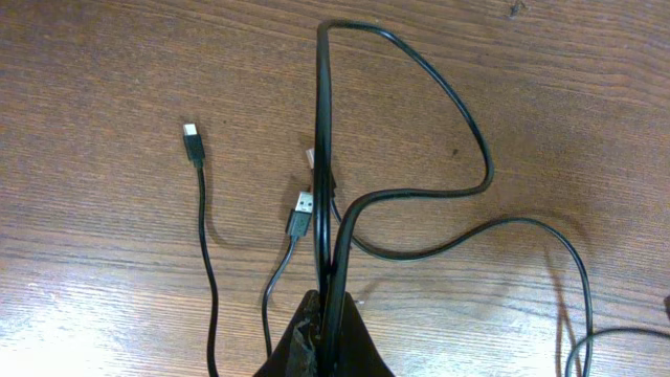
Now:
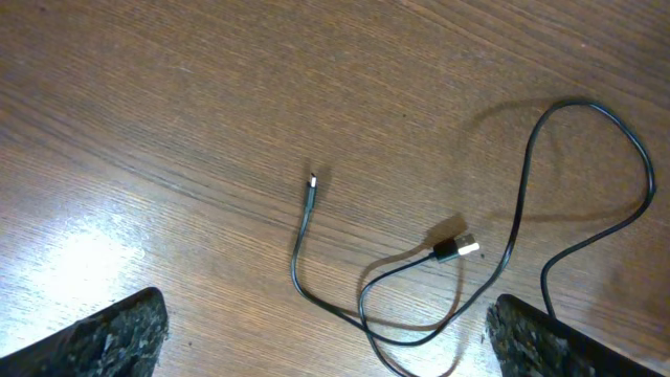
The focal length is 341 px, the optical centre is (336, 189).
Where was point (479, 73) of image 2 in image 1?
[287, 65]
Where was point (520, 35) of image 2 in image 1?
[315, 22]
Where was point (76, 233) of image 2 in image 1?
out of view
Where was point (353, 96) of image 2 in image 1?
[168, 114]
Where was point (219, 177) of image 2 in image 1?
[47, 228]
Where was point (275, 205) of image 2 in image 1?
[116, 244]
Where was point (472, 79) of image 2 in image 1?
[281, 72]
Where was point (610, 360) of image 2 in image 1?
on the gripper
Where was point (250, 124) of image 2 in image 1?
[68, 164]
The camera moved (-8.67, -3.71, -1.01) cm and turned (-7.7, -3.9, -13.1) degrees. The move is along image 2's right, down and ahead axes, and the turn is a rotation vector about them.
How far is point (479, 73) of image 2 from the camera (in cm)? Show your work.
In image 1: (287, 65)
Lens distortion: small
Without the rotation = (287, 65) rotated by (7.7, 3.9, 13.1) degrees = (344, 5)
Disparity in x = 344 - 479 = -135 px
Pixels from centre = 344 - 336 = 8 px
Depth = (focal length * move right - pixels from centre * move ahead) / disparity = (341 * (-8.67) - 8 * (-1.01)) / (-135) = (-2956.47 - (-8.08)) / (-135) = -2948.39 / (-135) = 21.8 cm
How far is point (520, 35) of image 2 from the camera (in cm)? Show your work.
In image 1: (315, 22)
Lens distortion: small
Without the rotation = (315, 22) rotated by (7.7, 3.9, 13.1) degrees = (384, -37)
Disparity in x = 384 - 520 = -136 px
Pixels from centre = 384 - 336 = 48 px
Depth = (focal length * move right - pixels from centre * move ahead) / disparity = (341 * (-8.67) - 48 * (-1.01)) / (-136) = (-2956.47 - (-48.48)) / (-136) = -2907.99 / (-136) = 21.4 cm
